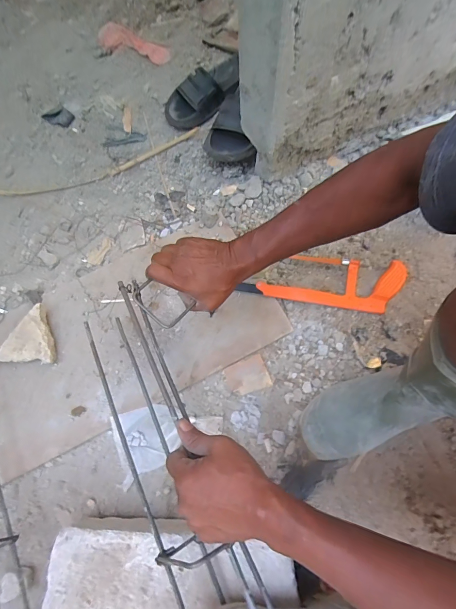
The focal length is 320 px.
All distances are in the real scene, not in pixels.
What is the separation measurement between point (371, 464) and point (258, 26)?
66.3cm

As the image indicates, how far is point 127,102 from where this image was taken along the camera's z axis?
2.759ft

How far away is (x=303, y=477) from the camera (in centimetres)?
50.4

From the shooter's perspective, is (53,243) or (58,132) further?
(58,132)

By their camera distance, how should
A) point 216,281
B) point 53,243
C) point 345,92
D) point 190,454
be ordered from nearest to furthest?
point 190,454 < point 216,281 < point 345,92 < point 53,243

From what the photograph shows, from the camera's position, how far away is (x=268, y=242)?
415 millimetres

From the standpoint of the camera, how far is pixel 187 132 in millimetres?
800

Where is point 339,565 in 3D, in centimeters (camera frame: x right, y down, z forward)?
(9.2, 21.5, 26.5)

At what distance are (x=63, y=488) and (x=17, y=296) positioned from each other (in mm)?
390

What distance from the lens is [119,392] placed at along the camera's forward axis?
0.592 meters

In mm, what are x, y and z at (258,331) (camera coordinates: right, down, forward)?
(59, 52, 610)

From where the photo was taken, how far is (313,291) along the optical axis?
0.616 metres

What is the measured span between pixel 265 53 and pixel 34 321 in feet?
1.961

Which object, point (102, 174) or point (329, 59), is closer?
point (329, 59)

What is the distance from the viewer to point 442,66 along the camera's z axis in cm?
59.5

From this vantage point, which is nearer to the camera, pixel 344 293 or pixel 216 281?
pixel 216 281

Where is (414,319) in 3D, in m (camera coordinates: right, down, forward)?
(0.342, 0.028, 0.591)

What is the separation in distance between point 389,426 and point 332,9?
0.565m

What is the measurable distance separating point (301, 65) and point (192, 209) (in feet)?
1.167

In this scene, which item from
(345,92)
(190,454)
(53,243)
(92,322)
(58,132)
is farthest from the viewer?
(58,132)

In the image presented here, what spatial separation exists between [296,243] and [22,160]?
0.746 m

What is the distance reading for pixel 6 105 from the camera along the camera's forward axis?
2.753 feet

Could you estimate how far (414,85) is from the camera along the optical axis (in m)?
0.610
